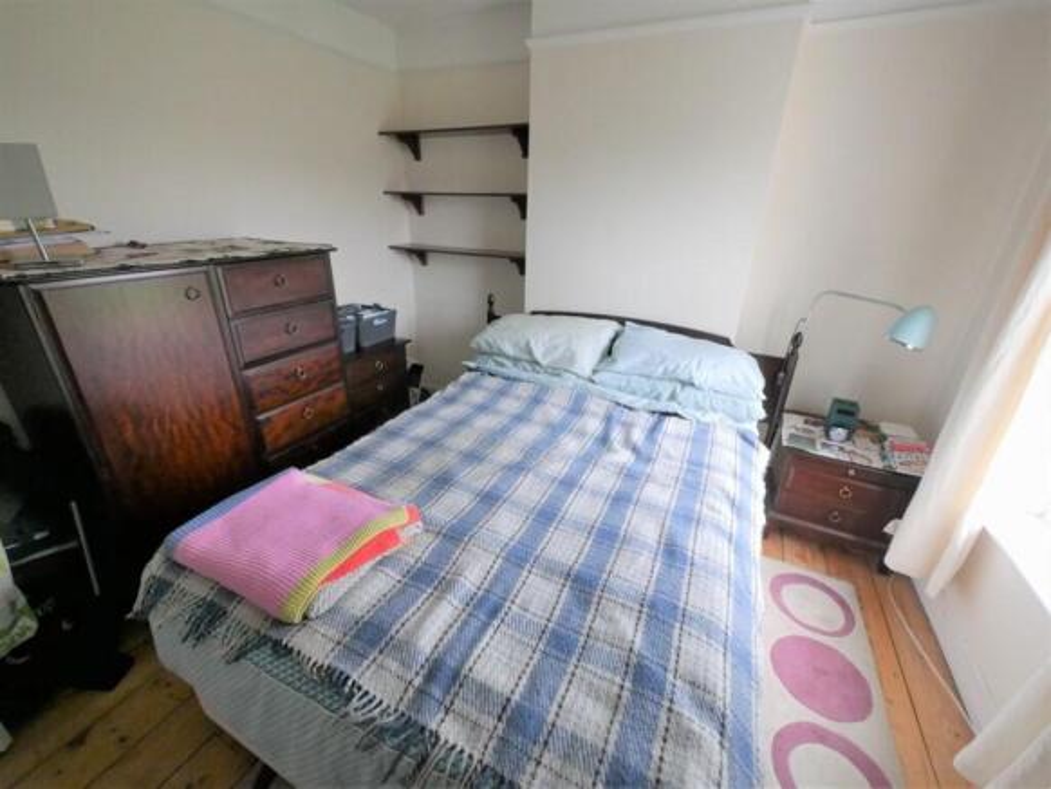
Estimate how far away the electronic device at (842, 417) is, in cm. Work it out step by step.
Endpoints: (841, 397), (841, 442)
True size ~ 20.7 cm
Size in pixels = 442 - 397 = 45 px
Focal length ~ 420 px
Distance = focal length * true size / size in pixels = 420 * 20.7 / 45 = 193.2 cm
